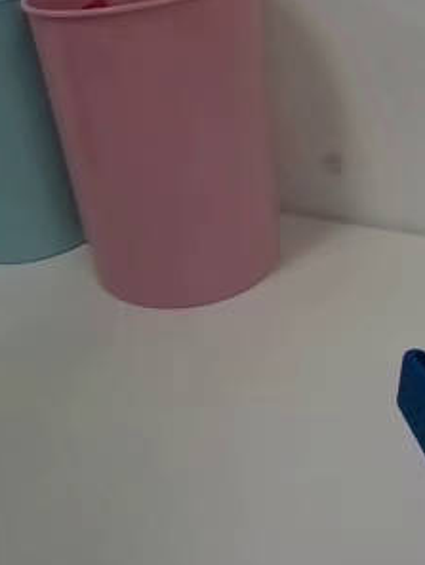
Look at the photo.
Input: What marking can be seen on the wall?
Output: A small dark smudge
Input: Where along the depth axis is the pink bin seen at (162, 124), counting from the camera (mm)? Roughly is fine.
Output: 461
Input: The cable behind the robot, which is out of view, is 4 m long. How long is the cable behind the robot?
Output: The cable behind the robot is 4 m long.
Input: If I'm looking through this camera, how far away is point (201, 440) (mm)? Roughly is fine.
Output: 438
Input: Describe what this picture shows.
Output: A pink bin and a light blue bin stand side by side on a white surface against a pale wall, with part of a dark blue object at the right edge.
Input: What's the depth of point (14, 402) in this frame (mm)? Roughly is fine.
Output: 484
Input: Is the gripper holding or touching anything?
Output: No, the gripper doesn't appear to be holding or touching anything.
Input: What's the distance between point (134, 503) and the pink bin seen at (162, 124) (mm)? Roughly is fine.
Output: 219
